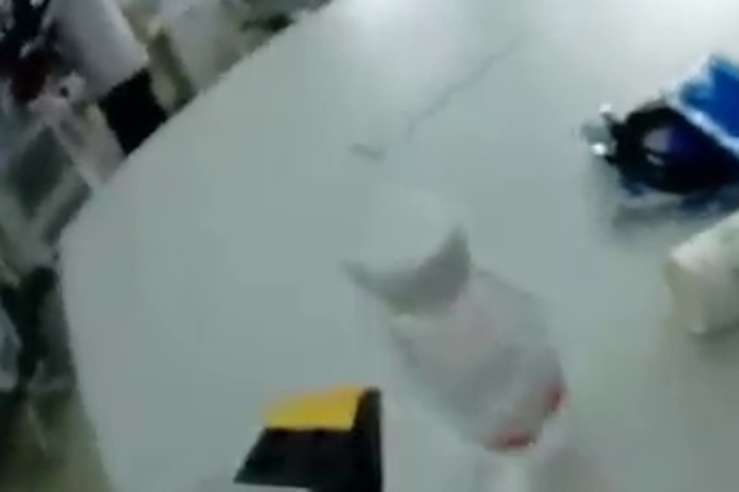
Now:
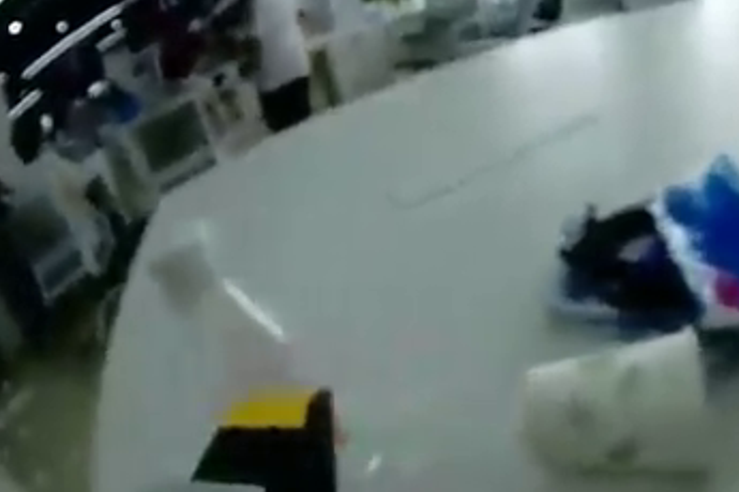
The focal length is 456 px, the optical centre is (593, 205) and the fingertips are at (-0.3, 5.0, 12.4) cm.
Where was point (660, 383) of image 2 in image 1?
out of view
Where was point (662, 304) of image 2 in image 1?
[711, 182]
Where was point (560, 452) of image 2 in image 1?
[722, 314]
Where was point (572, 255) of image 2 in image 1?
[615, 158]
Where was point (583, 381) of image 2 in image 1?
[731, 248]
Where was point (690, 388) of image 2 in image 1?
out of view
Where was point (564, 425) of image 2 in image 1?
[730, 287]
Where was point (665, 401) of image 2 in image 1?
out of view
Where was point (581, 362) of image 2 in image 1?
[714, 236]
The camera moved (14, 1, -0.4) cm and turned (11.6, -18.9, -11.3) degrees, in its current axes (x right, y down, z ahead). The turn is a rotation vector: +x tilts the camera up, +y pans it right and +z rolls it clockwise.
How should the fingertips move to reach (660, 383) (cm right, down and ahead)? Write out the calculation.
In image 1: out of view, so can't triangulate
Depth by eye: about 18.5 cm
Right of the camera: about 2.9 cm
Down from the camera: about 7.7 cm
From the fingertips = (right, down, depth) - fingertips = (2.9, 7.7, 18.5) - (-0.3, 5.0, 12.4) = (3.2, 2.7, 6.1) cm
If I closed now, would that point be between the fingertips? no
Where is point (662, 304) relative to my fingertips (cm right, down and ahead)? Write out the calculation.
In image 1: (711, 182)
Lens distortion: small
Corrected for the turn = (711, 182) rotated by (-11.6, 18.9, 11.3) degrees = (890, 324)
Disparity in x = 890 - 662 = 228 px
Pixels from centre = 890 - 593 = 297 px
Depth = (focal length * move right - pixels from centre * move ahead) / disparity = (456 * 14 - 297 * (-0.4)) / 228 = (6384 - (-118.8)) / 228 = 6502.8 / 228 = 28.5 cm
Right of the camera: about 4.5 cm
Down from the camera: about 6.4 cm
From the fingertips = (right, down, depth) - fingertips = (4.5, 6.4, 28.5) - (-0.3, 5.0, 12.4) = (4.8, 1.4, 16.1) cm
If I closed now, would that point be between the fingertips? no
